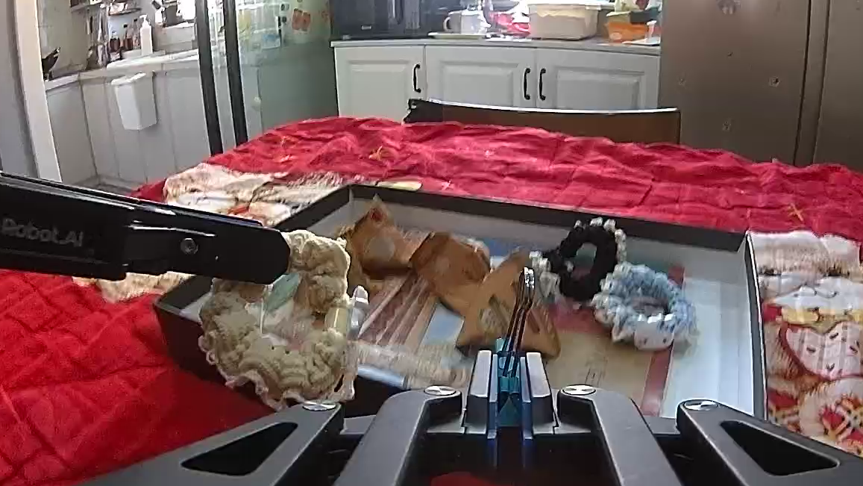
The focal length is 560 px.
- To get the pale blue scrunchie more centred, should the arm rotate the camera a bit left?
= no
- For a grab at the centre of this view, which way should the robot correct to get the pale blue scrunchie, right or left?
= right
